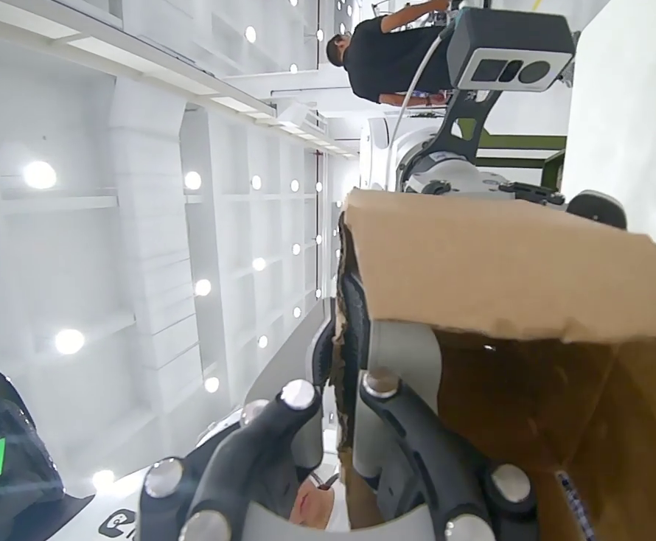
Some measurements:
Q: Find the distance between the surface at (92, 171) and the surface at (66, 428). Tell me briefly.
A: It's about 9 ft.
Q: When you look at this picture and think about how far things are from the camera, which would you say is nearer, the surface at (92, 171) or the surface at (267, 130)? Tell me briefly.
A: That's the surface at (92, 171).
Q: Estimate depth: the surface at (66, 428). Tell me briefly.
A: It's about 12 ft away.
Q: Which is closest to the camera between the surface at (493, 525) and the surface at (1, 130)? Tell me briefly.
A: Pretty sure it's the surface at (493, 525).
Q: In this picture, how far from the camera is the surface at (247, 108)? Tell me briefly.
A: The depth is 16 ft.
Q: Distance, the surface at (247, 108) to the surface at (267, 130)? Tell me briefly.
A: I'd say 3 ft.
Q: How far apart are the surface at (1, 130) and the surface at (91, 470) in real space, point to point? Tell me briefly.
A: Somewhere around 12 ft.
